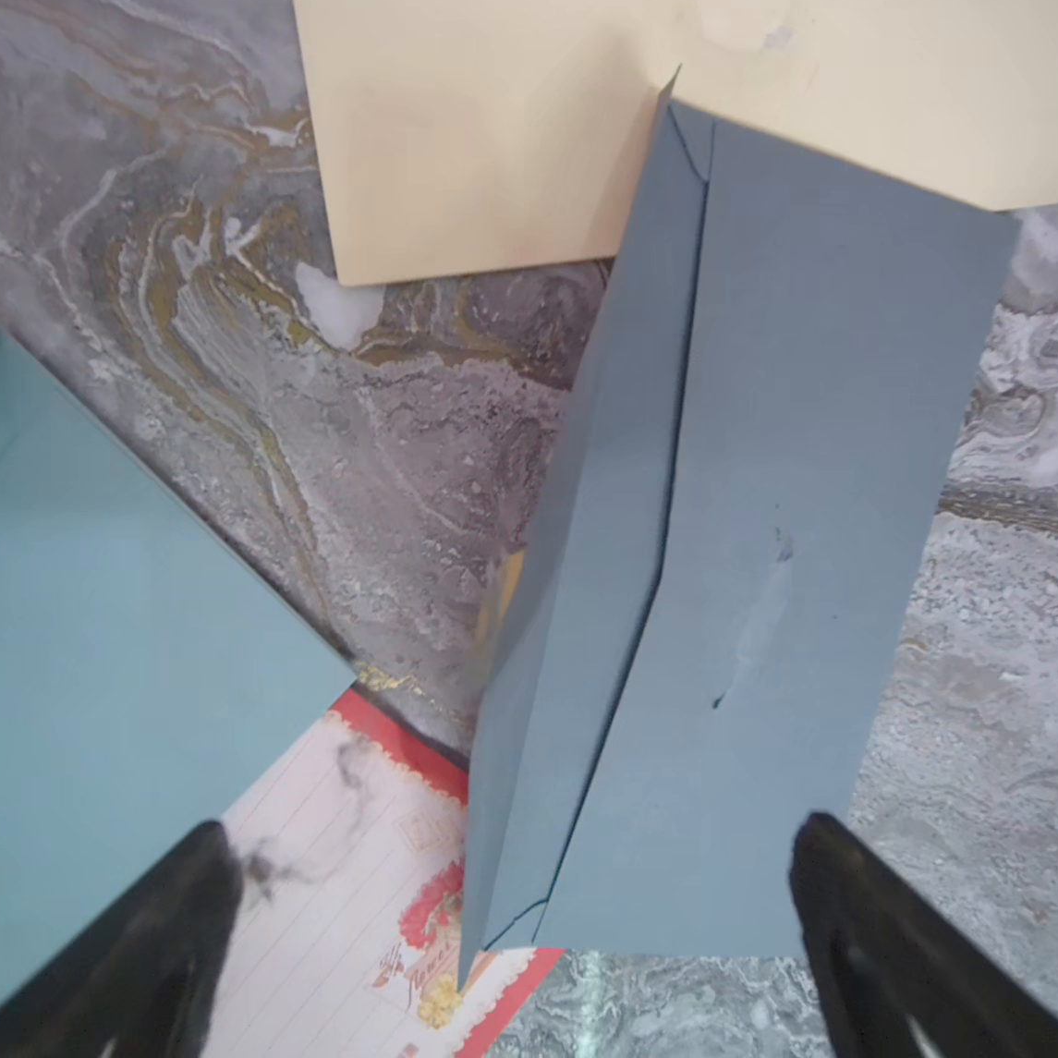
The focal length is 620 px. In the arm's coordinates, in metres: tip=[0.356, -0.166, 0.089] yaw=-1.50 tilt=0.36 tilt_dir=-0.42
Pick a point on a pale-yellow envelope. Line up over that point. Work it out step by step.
Pale-yellow envelope: at (490, 66)
Where the gripper would land: (468, 648)
Gap right in the image ≈ 0.008 m
Gap up in the image ≈ 0.136 m
Image right, in the arm's axes = (cos(yaw), sin(yaw)) = (cos(-1.50), sin(-1.50)) = (0.071, -0.997)
Image up, in the arm's axes = (-sin(yaw), cos(yaw)) = (0.997, 0.071)
Move = gap right × image right + gap up × image up = 0.008 × (0.071, -0.997) + 0.136 × (0.997, 0.071) = (0.136, 0.002) m
Goal = tip + move = (0.356, -0.166) + (0.136, 0.002) = (0.492, -0.164) m
Distance to move = √(0.136² + 0.002²) = 0.136 m
Lined up before the move (within 0.02 m)? 0.136 ≥ 0.02, so no
